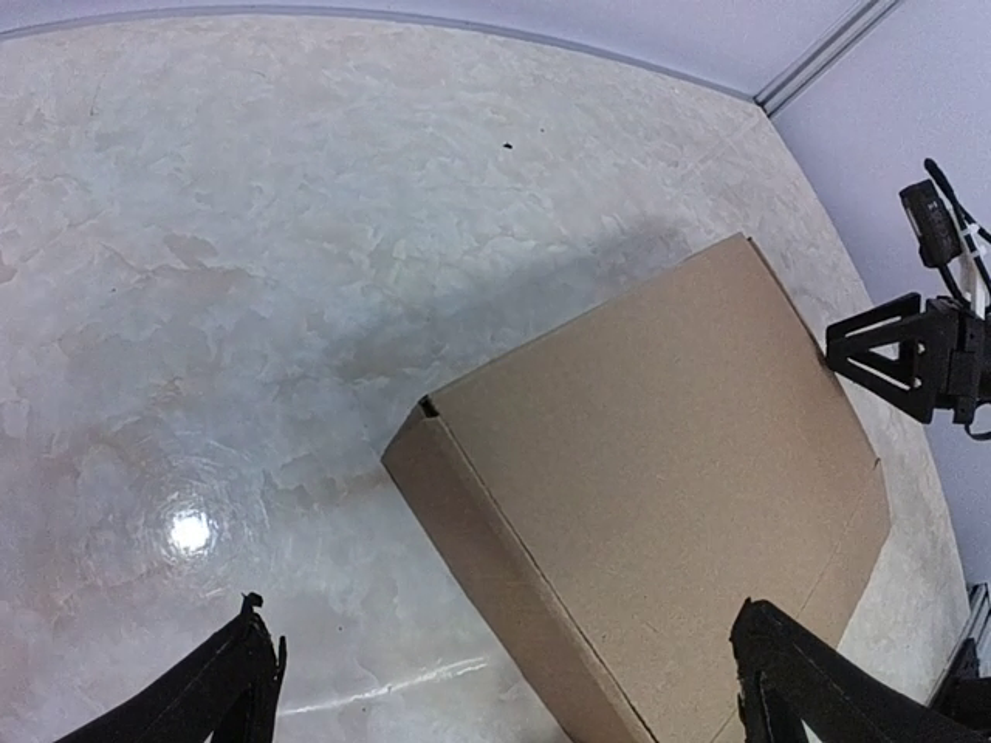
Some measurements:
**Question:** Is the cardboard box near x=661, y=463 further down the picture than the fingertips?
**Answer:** no

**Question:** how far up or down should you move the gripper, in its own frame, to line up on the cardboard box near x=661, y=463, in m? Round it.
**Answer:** down by 0.04

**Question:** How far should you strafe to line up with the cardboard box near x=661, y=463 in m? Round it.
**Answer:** right by 0.07

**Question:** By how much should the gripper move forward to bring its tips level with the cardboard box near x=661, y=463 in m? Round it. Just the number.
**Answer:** 0.12

